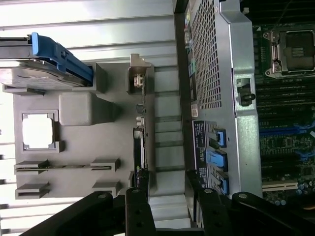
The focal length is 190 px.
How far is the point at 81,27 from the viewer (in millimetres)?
303

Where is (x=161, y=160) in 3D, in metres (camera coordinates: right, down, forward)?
(0.007, 0.065, 0.310)

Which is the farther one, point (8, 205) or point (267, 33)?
point (8, 205)

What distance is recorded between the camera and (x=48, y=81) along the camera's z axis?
0.218 metres

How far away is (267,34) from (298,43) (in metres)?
0.047

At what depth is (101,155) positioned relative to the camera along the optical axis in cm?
30.2

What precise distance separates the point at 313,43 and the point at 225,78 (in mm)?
238

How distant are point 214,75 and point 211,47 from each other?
0.027 m

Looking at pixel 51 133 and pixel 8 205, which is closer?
pixel 51 133

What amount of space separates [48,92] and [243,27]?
280 millimetres

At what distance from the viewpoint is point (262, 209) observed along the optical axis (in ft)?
0.290

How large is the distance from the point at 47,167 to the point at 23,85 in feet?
0.395

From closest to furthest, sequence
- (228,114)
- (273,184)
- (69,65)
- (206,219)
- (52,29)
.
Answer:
(206,219), (228,114), (69,65), (273,184), (52,29)

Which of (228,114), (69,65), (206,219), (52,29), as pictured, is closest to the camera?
(206,219)

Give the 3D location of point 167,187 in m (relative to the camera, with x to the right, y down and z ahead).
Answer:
(0.016, 0.108, 0.312)

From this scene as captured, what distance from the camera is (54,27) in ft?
0.993

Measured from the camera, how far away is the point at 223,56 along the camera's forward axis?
150 mm

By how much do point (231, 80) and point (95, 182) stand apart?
25.5cm

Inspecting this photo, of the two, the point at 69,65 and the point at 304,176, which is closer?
the point at 69,65

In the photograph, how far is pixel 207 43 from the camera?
19.2 centimetres

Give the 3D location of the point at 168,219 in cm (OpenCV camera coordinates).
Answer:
(1.8, 16.1, 31.5)

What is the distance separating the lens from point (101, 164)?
10.98 inches

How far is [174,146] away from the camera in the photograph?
309 millimetres
